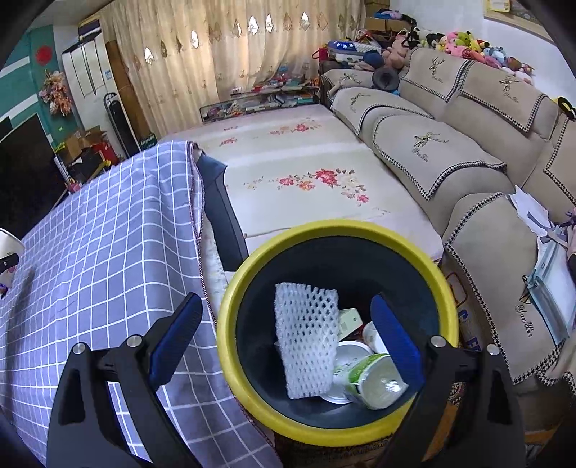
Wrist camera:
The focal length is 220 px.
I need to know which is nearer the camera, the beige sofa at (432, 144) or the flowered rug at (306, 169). The beige sofa.
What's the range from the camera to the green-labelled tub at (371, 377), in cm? Approximately 16.0 cm.
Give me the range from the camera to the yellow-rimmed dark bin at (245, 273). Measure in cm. Approximately 22.0 cm.
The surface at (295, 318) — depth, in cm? Approximately 24.6 cm.
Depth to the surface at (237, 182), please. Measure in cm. Approximately 116.1 cm.
